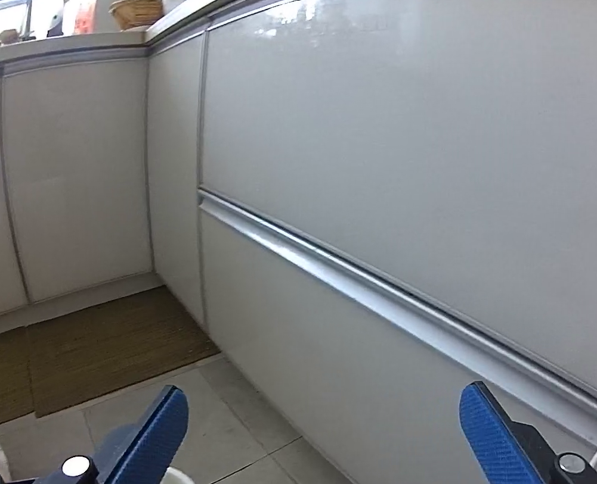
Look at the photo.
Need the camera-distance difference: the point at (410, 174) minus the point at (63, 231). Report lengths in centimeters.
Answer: approximately -53.4 cm
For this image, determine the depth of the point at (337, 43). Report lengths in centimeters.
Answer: approximately 33.7 cm
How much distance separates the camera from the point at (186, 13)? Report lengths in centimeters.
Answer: approximately 56.9 cm
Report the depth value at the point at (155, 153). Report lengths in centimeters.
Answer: approximately 85.0 cm
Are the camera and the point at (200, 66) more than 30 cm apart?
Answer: yes
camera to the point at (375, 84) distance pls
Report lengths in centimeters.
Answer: approximately 31.1 cm
